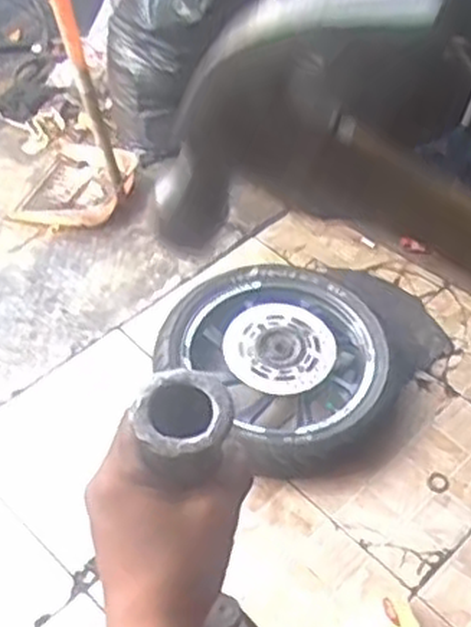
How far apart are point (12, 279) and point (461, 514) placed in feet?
3.653

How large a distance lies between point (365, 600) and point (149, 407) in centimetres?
110.9

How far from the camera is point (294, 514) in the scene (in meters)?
1.478

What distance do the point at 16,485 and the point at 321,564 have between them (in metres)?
0.584

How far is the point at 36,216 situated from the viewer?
79.75 inches

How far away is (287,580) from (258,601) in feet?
0.219

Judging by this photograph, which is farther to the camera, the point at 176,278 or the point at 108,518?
the point at 176,278

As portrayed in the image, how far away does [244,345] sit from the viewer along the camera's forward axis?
158.6 cm

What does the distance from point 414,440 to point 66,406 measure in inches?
27.54

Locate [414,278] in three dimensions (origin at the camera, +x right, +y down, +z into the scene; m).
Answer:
(0.426, -0.083, 1.909)

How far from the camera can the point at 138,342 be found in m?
1.717

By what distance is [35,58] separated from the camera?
101.77 inches

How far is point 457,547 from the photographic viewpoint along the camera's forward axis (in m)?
1.441

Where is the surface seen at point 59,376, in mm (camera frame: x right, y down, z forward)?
(-358, 131, 1663)

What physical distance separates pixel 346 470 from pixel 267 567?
0.252m

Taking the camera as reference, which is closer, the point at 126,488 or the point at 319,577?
the point at 126,488

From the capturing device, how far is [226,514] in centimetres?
40.1

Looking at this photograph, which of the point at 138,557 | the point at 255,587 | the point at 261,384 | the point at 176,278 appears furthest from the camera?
the point at 176,278

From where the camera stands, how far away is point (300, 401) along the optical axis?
1582 millimetres

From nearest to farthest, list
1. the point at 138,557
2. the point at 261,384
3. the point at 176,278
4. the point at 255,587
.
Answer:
the point at 138,557 < the point at 255,587 < the point at 261,384 < the point at 176,278

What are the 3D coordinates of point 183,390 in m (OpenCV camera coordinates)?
(-0.025, 0.038, 0.393)

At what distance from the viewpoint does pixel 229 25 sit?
1.790 meters
